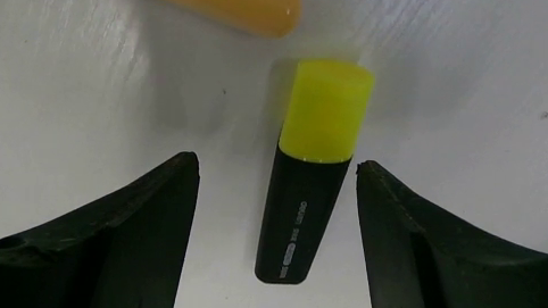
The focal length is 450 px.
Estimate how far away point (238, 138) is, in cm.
16.6
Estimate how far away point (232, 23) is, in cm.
12.8
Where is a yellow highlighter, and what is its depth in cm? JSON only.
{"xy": [310, 181], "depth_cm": 15.9}
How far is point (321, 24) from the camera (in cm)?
14.5
